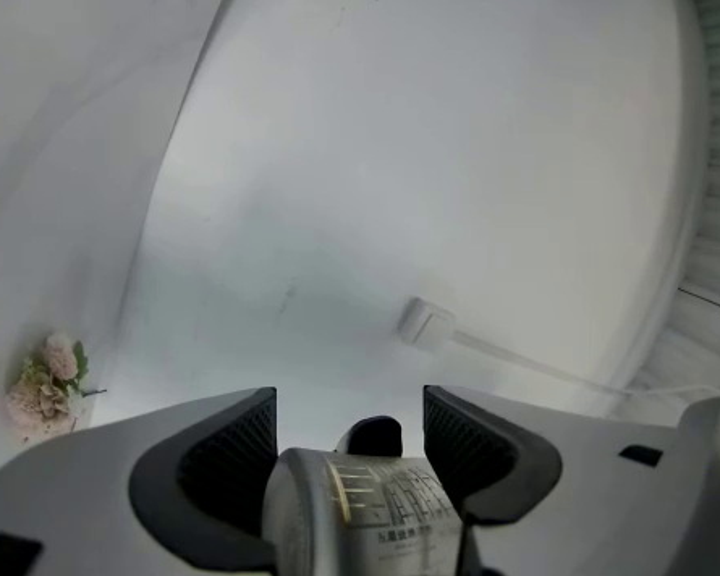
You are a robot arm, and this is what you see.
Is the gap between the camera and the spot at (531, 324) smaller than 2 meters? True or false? True
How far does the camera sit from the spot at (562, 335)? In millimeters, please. Close to 717 millimeters.
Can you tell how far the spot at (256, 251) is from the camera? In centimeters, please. The depth is 39.5 centimeters.
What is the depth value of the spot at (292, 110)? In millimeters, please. It's about 309 millimeters away.
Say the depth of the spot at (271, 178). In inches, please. Looks like 13.7 inches.
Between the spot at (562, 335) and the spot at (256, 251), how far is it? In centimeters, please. I get 98.0 centimeters.
